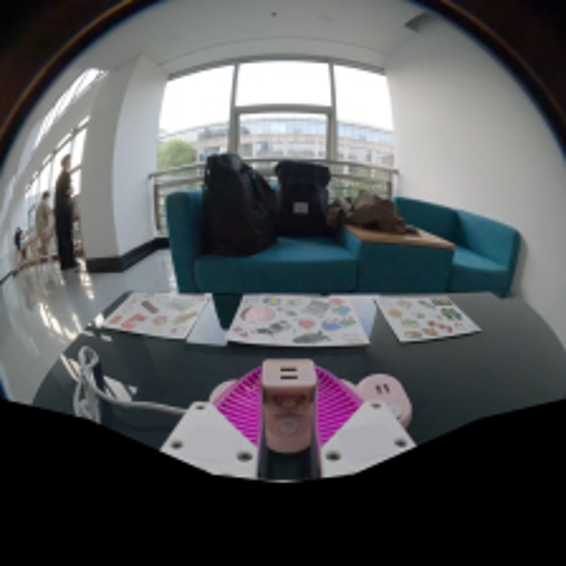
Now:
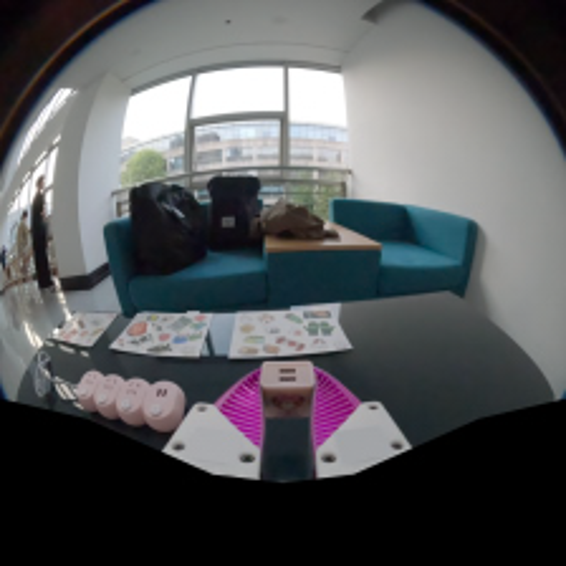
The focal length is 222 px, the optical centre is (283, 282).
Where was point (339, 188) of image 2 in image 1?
[386, 186]
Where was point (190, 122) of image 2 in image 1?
[235, 109]
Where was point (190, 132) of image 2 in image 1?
[235, 120]
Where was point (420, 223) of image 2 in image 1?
[470, 228]
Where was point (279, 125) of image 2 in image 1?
[325, 120]
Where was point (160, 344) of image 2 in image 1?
[305, 331]
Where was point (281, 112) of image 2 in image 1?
[329, 107]
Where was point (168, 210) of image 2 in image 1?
[249, 186]
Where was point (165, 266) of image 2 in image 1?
[243, 247]
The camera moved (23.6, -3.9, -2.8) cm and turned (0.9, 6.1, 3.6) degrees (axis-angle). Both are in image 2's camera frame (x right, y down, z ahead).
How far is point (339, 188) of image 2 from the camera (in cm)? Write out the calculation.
In image 1: (386, 186)
Lens distortion: too large to triangulate
Depth by eye ≈ 263.4 cm
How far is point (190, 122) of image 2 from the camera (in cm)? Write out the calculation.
In image 1: (235, 109)
Lens distortion: too large to triangulate
Depth by eye ≈ 217.4 cm
